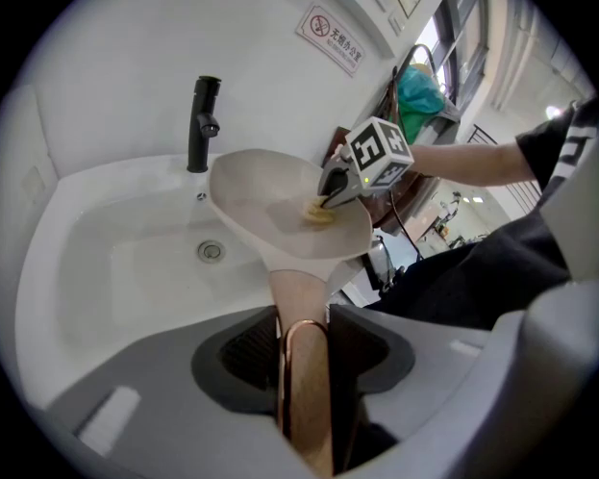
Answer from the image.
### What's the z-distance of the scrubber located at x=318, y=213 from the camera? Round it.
31 cm

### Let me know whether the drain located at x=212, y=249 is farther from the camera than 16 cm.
yes

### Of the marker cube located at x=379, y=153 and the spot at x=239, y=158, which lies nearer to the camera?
the marker cube located at x=379, y=153

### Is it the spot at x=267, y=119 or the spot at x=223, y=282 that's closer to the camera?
the spot at x=223, y=282

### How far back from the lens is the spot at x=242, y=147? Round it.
36 cm

